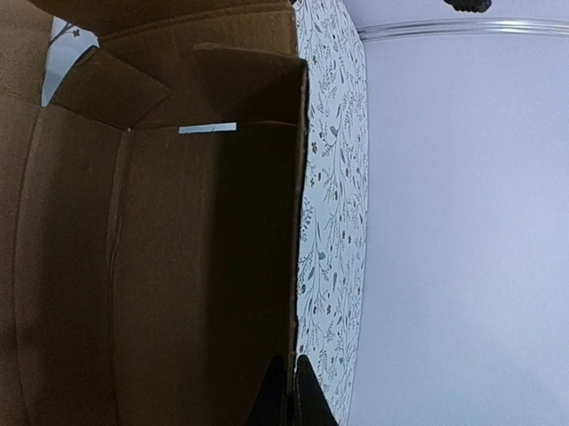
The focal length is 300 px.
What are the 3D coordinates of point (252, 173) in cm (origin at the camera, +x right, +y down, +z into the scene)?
(-1.4, -1.6, 13.1)

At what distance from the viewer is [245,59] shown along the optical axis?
0.10 m

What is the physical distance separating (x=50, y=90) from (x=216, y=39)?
0.08 metres

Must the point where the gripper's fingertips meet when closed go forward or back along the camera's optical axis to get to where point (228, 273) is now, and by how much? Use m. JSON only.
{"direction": "forward", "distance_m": 0.036}

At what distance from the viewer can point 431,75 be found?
62.8cm

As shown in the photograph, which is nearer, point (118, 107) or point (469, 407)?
point (118, 107)

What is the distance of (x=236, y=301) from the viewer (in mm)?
126

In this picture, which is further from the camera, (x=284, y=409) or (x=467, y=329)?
(x=467, y=329)

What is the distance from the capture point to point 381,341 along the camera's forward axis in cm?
60.9

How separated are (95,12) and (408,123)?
680 mm

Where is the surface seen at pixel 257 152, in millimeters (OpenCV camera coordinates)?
(-12, -26, 132)

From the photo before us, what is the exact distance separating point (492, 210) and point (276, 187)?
1.986ft

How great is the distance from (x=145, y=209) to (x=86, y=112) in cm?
5.7

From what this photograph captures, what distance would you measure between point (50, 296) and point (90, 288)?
0.079ft

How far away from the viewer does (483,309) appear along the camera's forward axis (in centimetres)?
52.1

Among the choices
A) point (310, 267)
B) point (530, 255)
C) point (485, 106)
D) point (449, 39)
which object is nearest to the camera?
point (310, 267)

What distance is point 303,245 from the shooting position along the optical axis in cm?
35.0

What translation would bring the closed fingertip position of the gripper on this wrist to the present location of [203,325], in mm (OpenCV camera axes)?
(-39, 0, 36)

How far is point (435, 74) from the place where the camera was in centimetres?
62.4

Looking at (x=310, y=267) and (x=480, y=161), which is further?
(x=480, y=161)

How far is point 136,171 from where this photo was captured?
0.14 metres

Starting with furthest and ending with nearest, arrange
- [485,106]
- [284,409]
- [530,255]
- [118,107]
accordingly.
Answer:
[485,106] → [530,255] → [118,107] → [284,409]

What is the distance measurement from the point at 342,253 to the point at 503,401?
0.53 m

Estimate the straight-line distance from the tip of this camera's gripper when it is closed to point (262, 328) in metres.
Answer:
0.03

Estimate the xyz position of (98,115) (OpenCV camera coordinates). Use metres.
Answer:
(-0.090, -0.046, 0.122)

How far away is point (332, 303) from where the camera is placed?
45.3 cm

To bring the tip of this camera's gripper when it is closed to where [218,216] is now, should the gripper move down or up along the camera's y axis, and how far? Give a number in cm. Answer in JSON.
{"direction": "up", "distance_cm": 5.0}
